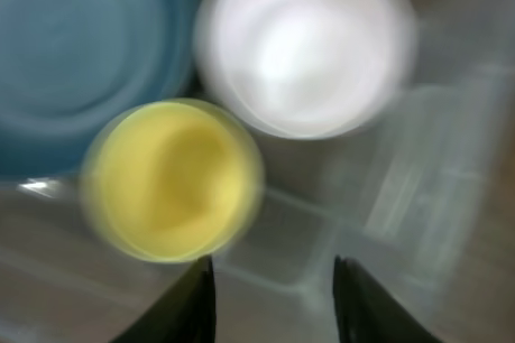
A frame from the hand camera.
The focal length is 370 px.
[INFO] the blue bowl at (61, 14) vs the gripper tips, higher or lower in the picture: Higher
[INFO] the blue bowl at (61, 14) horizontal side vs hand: Left
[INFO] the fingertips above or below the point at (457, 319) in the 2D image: Above
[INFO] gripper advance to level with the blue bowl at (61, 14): 19.2 cm
